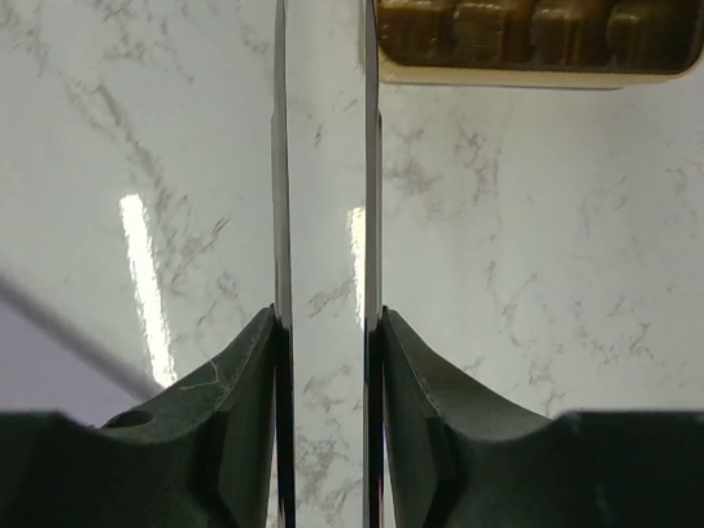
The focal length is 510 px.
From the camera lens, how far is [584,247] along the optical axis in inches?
13.93

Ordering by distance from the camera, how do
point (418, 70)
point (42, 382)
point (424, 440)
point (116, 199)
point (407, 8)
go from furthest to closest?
point (42, 382), point (116, 199), point (407, 8), point (418, 70), point (424, 440)

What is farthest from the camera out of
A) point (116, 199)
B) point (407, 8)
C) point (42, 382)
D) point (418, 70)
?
point (42, 382)

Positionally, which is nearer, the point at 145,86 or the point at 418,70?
the point at 418,70

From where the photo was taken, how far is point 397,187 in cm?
33.3

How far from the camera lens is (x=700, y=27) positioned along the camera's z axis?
0.887 feet

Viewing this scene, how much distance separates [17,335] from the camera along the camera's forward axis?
1.088ft

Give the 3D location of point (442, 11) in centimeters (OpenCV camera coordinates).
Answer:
(5.2, -14.4, 28.5)

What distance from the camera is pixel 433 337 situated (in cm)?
36.0

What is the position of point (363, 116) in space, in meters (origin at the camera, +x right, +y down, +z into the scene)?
(0.007, -0.094, 0.320)

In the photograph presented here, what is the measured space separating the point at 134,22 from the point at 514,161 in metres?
0.25

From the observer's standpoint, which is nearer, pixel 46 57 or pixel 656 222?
pixel 46 57

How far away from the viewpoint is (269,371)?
0.12 meters

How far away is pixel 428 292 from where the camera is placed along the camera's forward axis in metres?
0.35

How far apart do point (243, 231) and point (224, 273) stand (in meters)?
0.03

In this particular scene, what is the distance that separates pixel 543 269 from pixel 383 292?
113mm

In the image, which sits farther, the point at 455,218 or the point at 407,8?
the point at 455,218

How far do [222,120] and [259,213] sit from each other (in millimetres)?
63

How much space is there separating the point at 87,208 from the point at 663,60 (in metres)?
0.35

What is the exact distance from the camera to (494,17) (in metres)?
0.28

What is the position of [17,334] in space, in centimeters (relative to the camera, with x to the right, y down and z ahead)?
(-22.5, 4.7, 33.1)

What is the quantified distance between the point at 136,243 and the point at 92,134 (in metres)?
0.07

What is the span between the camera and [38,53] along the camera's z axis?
0.29 meters
